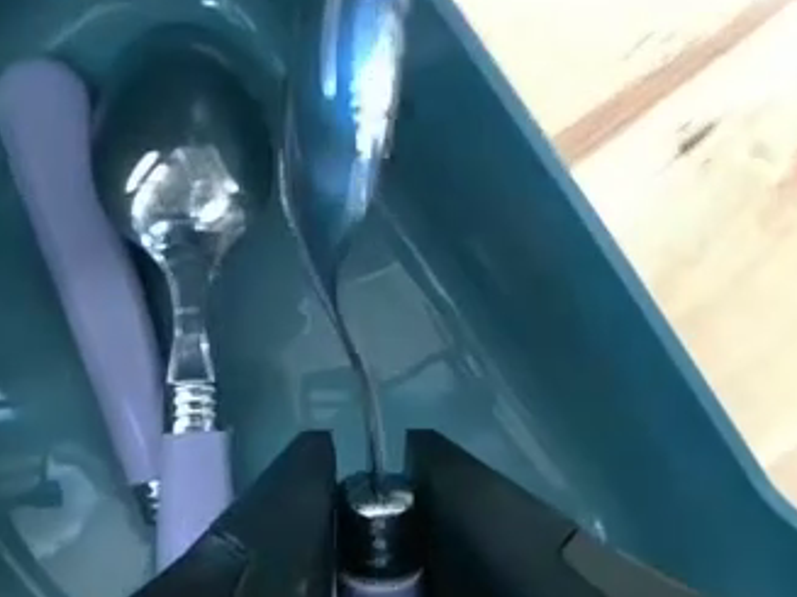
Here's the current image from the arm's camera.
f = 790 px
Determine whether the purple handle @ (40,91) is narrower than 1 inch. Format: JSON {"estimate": true}
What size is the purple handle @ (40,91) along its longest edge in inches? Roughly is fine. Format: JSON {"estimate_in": 3}
